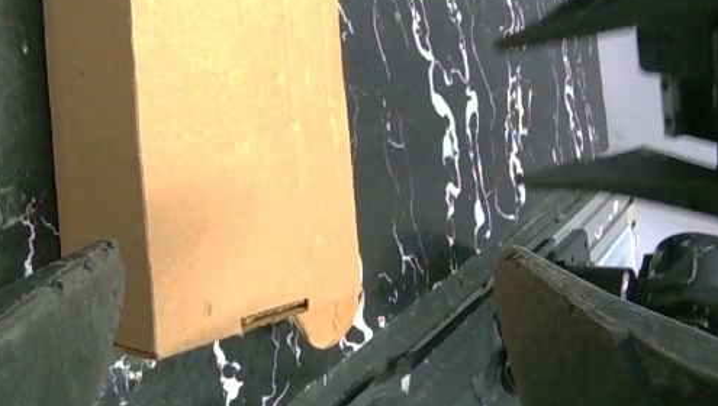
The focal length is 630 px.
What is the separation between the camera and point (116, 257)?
0.142 m

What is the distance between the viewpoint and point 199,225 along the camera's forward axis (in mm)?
174

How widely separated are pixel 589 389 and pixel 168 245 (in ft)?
0.357

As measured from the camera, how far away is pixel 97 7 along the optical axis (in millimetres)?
166

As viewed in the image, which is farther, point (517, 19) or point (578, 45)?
point (578, 45)

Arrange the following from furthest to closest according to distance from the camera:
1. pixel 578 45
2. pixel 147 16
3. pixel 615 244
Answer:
pixel 615 244 → pixel 578 45 → pixel 147 16

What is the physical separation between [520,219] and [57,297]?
0.431 meters

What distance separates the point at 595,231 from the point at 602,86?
0.183 m

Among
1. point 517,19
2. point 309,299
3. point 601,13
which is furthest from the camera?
point 517,19

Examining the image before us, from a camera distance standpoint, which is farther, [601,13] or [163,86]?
[601,13]

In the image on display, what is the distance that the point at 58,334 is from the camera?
0.110m

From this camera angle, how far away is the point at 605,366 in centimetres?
9.7

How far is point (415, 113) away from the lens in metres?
0.375

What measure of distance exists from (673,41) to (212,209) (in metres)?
0.245

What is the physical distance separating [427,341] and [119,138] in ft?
0.878

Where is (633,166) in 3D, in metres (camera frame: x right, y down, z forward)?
(0.138, -0.019, 0.326)

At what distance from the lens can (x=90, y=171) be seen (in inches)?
6.87

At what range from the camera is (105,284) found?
13.4 cm

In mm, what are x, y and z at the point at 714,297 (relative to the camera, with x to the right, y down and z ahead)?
(236, 63, 434)

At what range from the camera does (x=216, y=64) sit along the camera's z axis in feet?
0.592

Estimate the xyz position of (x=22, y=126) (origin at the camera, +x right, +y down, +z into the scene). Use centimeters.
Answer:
(-10.3, -2.3, 18.3)

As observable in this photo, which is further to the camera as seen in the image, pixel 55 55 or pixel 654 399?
pixel 55 55

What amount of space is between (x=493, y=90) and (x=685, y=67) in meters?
0.171
